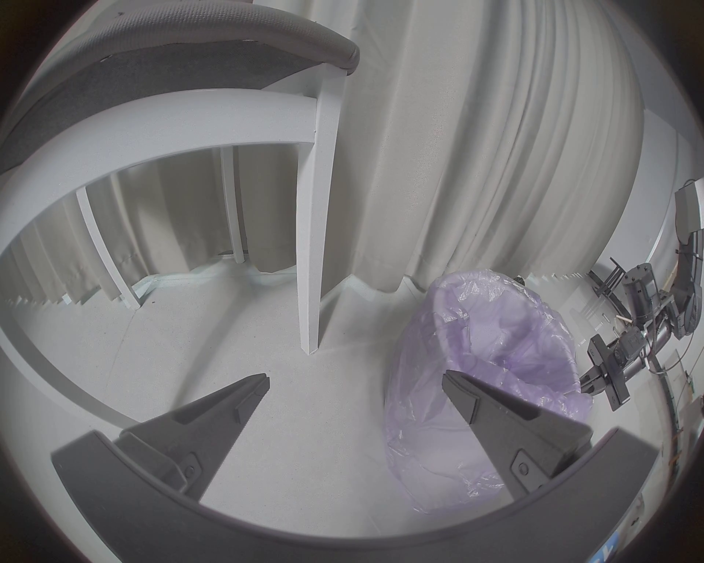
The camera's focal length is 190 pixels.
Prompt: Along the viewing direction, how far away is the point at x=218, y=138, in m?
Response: 0.084 m

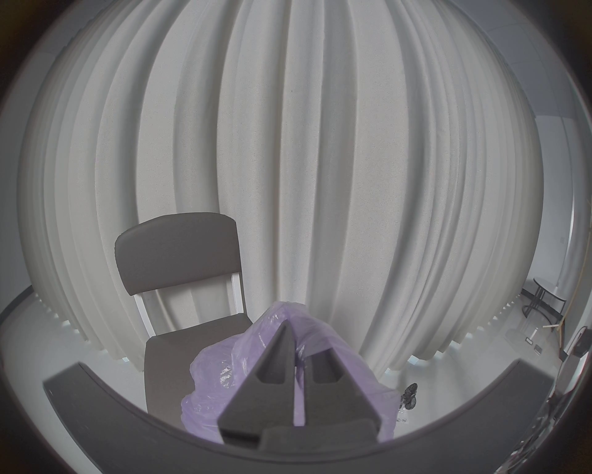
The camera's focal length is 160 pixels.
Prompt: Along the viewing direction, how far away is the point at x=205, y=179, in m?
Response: 0.448 m

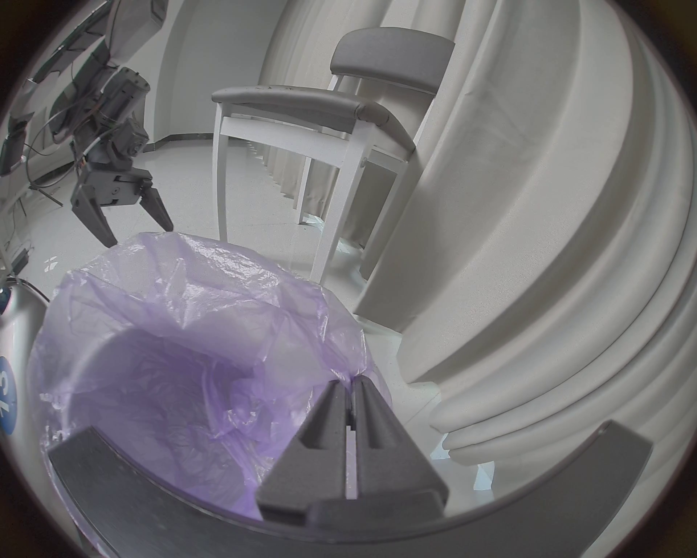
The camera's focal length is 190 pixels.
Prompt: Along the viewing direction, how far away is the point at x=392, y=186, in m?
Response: 0.585 m

